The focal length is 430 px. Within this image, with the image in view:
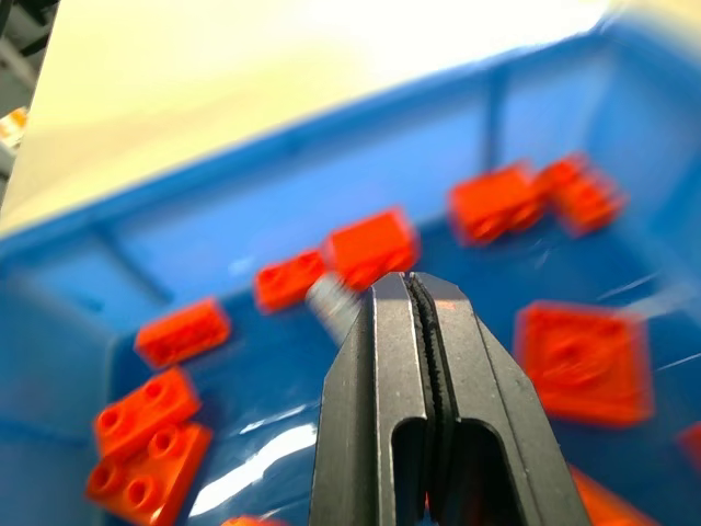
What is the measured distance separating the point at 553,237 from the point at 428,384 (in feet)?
0.428

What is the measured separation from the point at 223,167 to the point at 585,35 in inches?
5.28

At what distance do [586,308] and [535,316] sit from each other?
0.075 feet

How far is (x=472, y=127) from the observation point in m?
0.167

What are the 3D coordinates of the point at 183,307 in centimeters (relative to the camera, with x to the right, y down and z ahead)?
(-7.0, 1.9, 18.6)

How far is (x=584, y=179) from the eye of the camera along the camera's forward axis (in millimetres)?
173

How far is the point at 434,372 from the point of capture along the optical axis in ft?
0.224

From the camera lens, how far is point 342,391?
6.6cm

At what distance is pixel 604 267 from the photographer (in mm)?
162

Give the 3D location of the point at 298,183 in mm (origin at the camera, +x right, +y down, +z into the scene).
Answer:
(-18, -30, 164)

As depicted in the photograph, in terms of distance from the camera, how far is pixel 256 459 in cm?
15.1

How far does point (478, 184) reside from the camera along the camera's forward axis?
0.583 ft

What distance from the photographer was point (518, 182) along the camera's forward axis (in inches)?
6.83

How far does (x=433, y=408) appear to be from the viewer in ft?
0.209

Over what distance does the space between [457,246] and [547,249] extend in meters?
0.035

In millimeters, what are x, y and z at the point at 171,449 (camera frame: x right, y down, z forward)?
(-58, 63, 144)

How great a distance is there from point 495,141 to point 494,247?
4.2 centimetres

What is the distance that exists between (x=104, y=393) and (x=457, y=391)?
0.548 ft
